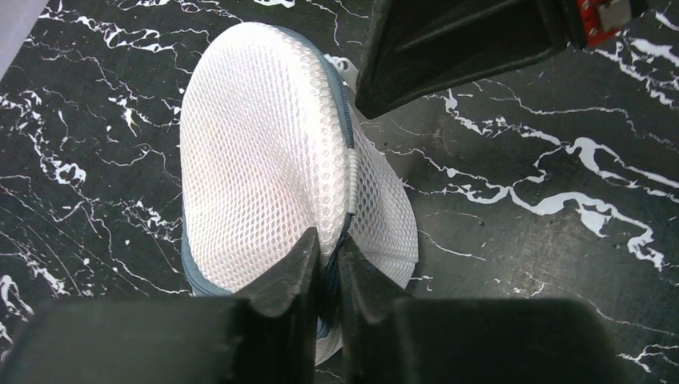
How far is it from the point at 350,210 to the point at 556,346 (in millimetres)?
94

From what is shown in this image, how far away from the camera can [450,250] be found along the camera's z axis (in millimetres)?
249

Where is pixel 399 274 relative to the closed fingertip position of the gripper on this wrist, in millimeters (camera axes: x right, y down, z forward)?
(44, 31, 68)

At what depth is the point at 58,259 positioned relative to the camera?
0.335m

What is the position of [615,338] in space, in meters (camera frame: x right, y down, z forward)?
(0.176, 0.089, 0.213)

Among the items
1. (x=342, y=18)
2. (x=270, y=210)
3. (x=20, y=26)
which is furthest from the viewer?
(x=20, y=26)

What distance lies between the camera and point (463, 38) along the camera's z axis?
12.5 centimetres

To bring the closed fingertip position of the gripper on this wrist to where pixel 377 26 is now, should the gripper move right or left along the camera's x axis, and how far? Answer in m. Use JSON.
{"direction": "right", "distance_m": 0.018}

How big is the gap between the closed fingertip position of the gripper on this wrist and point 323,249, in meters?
0.025

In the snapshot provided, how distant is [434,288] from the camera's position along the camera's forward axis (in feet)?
0.807

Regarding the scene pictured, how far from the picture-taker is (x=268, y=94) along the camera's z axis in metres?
0.148

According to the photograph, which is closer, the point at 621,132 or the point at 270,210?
the point at 270,210

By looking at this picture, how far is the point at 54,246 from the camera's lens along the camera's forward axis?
1.117ft

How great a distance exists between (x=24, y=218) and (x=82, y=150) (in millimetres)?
94

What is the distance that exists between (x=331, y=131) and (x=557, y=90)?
0.216 meters

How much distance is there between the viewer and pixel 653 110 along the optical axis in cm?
23.4

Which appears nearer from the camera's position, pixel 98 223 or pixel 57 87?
pixel 98 223

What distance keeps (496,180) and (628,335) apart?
0.124 metres

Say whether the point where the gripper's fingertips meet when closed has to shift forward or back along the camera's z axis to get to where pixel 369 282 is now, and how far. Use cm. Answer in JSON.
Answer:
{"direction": "back", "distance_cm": 6.2}

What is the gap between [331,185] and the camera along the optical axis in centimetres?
12.3

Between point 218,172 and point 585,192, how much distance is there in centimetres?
24.0

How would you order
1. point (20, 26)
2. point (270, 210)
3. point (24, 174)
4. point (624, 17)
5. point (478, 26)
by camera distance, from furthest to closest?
point (20, 26) → point (24, 174) → point (270, 210) → point (478, 26) → point (624, 17)

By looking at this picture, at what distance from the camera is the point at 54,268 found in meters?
0.335

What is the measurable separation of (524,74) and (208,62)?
227 mm

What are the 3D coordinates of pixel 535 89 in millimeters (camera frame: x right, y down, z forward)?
(151, -79, 257)

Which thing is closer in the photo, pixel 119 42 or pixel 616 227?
pixel 616 227

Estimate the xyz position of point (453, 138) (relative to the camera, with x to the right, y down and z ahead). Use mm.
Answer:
(92, -43, 264)
